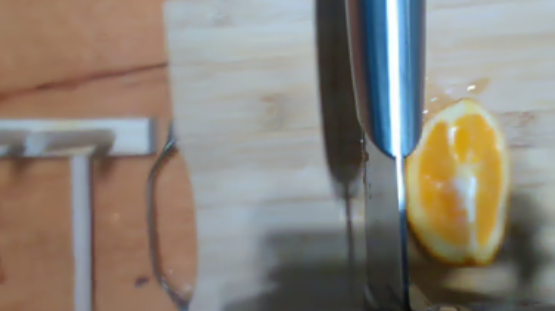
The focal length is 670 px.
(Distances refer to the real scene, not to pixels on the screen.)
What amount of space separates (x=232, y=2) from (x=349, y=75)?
0.238 ft

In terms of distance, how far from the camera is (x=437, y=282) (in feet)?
1.144

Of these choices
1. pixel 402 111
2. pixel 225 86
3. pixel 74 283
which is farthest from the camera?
pixel 74 283

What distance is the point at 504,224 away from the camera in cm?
34.6

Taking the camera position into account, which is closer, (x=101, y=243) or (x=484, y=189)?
(x=484, y=189)

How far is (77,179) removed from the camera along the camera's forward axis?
1.188ft

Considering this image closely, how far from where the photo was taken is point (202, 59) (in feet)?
1.149

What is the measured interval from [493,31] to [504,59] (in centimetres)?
1.5

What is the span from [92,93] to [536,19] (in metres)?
0.240

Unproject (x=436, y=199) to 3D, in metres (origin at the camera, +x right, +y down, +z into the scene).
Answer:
(0.076, 0.021, 0.320)

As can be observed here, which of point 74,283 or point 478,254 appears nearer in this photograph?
point 478,254

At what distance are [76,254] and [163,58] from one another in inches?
4.62

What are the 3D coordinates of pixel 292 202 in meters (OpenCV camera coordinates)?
(0.008, 0.025, 0.351)

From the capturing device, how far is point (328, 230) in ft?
1.149

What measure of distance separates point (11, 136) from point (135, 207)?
7.4 centimetres

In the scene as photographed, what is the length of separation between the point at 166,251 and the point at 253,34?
0.128 meters

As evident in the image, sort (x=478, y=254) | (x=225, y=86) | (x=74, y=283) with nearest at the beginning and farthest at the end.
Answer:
1. (x=478, y=254)
2. (x=225, y=86)
3. (x=74, y=283)

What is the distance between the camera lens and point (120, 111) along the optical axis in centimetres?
37.0

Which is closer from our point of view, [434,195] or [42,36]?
[434,195]

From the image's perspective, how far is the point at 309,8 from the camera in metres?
0.348

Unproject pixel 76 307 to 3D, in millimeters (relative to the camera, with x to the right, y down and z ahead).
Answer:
(-110, 83, 366)

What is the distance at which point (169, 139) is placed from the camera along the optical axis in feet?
1.190

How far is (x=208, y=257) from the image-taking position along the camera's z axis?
354 millimetres
